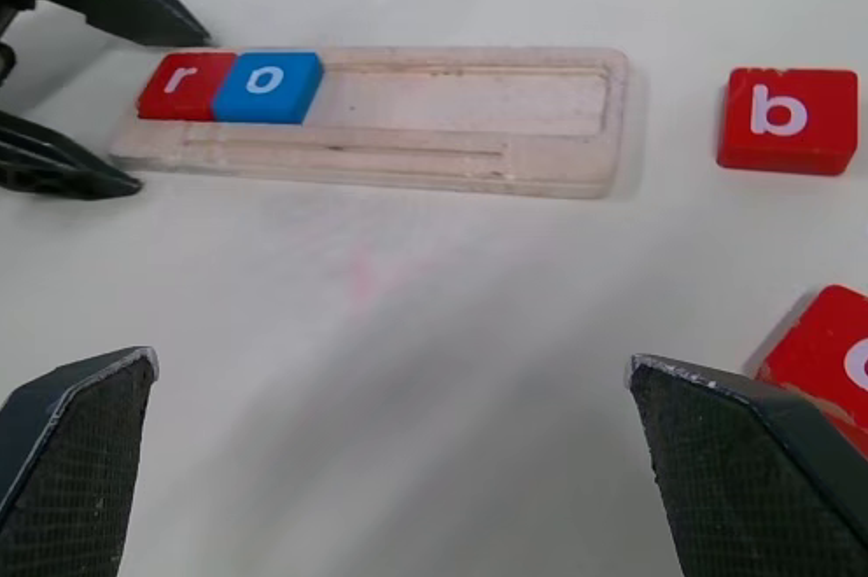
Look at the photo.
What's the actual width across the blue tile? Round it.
3 cm

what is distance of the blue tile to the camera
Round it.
23 cm

